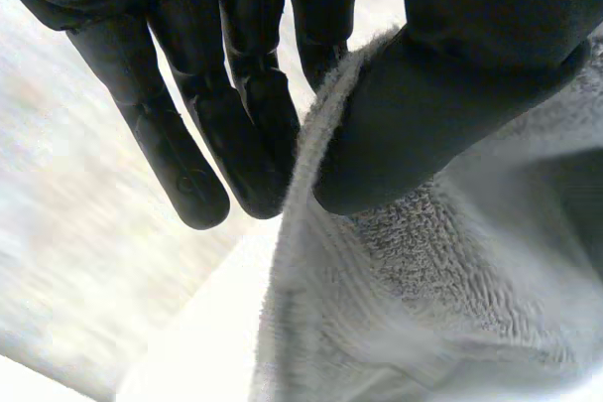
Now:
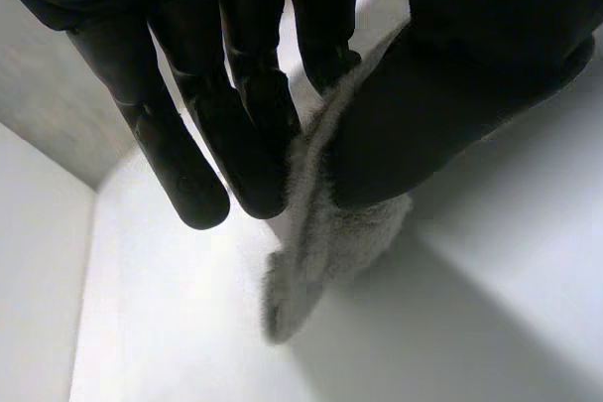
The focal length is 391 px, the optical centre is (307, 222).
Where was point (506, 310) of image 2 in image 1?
out of view
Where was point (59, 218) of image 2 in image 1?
out of view
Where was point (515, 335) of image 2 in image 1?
out of view
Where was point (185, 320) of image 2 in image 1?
out of view
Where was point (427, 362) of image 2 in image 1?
out of view
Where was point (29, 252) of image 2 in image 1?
out of view
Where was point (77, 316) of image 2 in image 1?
out of view
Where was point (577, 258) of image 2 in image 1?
out of view
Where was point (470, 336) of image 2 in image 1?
out of view
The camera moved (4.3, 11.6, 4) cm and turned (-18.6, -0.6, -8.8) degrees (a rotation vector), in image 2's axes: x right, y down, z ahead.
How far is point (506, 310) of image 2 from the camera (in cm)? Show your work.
Match in image 1: out of view, so can't triangulate
Depth ~ 17.8 cm
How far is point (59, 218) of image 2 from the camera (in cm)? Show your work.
Match in image 1: out of view, so can't triangulate
Depth ~ 53.2 cm
